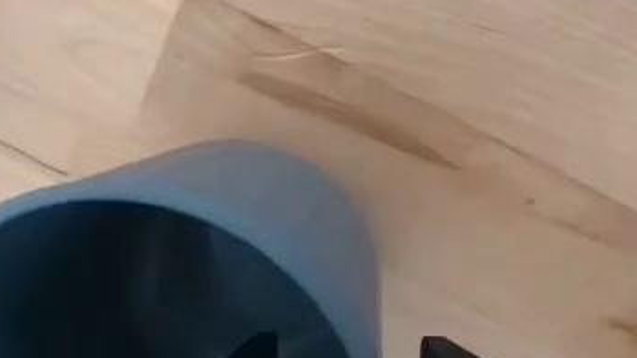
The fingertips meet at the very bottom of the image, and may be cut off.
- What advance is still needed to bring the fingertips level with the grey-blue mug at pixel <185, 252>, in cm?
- 7.0 cm
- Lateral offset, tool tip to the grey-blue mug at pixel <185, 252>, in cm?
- Left: 4.5 cm
